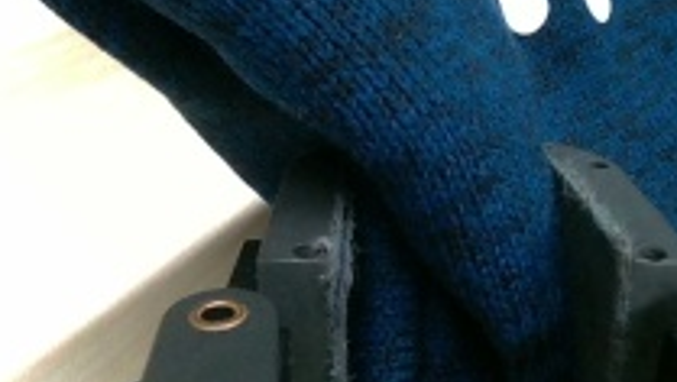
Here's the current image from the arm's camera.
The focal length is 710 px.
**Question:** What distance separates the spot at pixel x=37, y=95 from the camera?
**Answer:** 20.6 cm

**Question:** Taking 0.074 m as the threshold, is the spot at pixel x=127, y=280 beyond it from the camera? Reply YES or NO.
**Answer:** YES

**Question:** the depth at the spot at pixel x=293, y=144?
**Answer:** 10.0 cm

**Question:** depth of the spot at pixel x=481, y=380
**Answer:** 9.0 cm

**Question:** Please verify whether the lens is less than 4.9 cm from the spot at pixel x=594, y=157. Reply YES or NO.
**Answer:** NO

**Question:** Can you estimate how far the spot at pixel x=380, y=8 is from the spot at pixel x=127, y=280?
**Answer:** 12.9 cm

